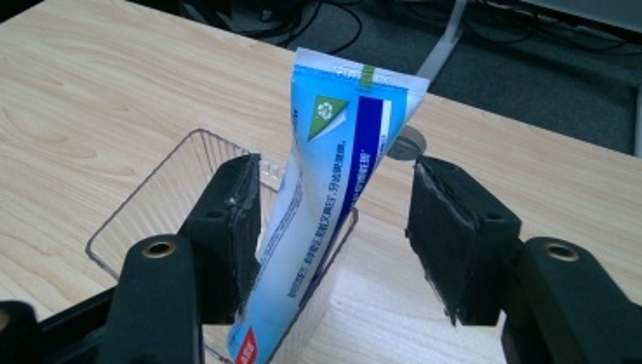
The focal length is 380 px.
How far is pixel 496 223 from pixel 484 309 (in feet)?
0.062

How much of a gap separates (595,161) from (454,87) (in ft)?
3.687

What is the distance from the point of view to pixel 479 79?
57.42 inches

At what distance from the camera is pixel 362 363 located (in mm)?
255

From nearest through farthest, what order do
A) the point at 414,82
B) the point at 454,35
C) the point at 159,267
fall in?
the point at 159,267 < the point at 414,82 < the point at 454,35

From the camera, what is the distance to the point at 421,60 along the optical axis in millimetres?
1517

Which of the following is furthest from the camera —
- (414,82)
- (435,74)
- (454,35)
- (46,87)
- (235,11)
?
(235,11)

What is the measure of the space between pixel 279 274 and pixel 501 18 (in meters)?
1.937

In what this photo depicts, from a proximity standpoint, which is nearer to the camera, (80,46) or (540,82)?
(80,46)

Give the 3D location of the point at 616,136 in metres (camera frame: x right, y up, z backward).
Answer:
(0.998, 0.154, -1.307)

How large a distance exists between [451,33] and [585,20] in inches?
25.31

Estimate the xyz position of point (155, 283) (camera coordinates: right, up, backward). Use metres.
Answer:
(-0.027, -0.016, -0.060)

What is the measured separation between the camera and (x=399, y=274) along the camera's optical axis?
0.294m

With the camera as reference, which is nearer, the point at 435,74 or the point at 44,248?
the point at 44,248

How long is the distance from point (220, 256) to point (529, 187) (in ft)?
1.133

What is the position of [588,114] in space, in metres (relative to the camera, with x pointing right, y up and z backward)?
(0.951, 0.242, -1.370)

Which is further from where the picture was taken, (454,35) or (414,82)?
(454,35)

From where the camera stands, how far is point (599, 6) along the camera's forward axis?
4.192 ft

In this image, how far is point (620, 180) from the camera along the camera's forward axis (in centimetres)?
35.8

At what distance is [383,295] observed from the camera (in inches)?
11.15

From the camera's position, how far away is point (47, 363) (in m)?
0.058

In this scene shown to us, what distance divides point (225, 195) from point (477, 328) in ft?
0.824

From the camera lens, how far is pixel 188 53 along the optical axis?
45.8 cm
